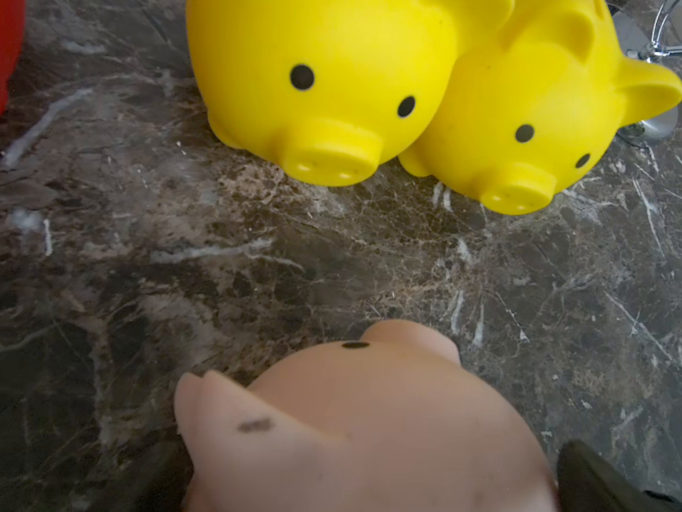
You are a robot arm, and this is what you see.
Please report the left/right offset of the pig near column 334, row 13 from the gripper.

Should be 0.9 centimeters to the left.

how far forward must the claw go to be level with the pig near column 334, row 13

Around 6.2 centimeters to go.

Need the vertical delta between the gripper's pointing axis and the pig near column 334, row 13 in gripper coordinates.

That's 9.3 centimeters up, gripper frame.

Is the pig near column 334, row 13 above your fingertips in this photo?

Yes.

